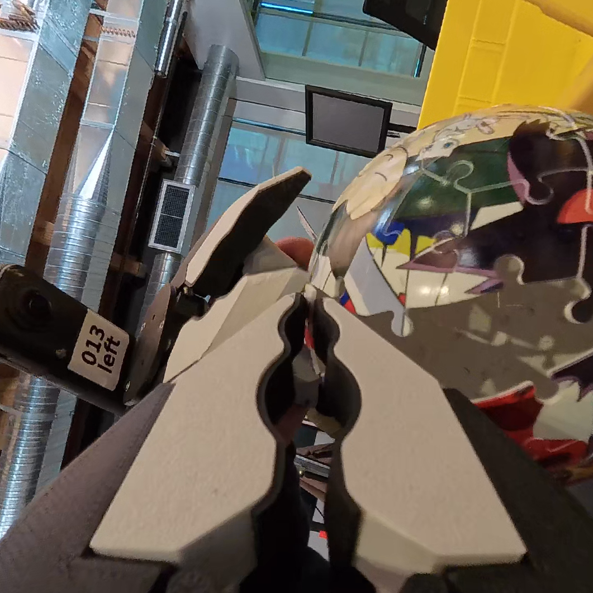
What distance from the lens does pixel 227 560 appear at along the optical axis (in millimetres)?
65

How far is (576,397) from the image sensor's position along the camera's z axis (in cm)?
10.3

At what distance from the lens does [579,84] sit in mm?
179

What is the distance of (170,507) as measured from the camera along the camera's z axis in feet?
0.219

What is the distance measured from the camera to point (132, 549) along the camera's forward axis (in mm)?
61

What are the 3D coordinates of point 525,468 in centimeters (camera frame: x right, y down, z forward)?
(3.9, 3.0, 7.3)

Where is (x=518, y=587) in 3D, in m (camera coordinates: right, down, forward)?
(0.030, 0.039, 0.055)

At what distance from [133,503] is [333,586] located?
271 mm

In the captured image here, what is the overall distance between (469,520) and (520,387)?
49mm

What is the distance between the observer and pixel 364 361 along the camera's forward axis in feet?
0.332

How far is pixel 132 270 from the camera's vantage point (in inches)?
183.87

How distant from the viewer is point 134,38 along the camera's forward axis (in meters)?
3.446

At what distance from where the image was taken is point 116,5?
3500 mm

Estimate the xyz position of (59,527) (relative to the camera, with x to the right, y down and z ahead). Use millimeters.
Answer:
(-35, 35, 64)
